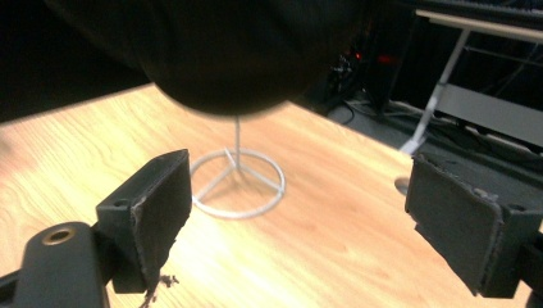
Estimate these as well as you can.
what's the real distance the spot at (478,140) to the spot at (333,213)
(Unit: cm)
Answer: Close to 190.9 centimeters.
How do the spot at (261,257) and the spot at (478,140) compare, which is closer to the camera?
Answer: The spot at (261,257) is closer to the camera.
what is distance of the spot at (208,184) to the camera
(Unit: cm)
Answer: I'd estimate 37.9 centimeters.
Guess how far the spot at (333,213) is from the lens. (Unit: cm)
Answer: About 35.7 centimeters from the camera.
